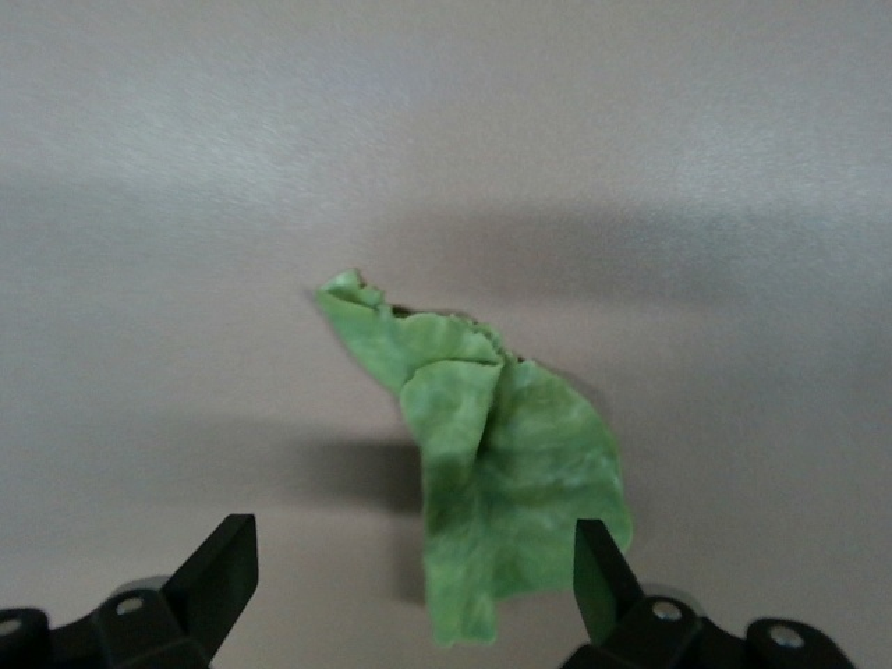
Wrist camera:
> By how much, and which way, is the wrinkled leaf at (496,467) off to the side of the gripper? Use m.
Right: 0.027 meters.
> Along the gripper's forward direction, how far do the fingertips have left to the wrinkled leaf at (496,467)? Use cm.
3.2 centimeters.
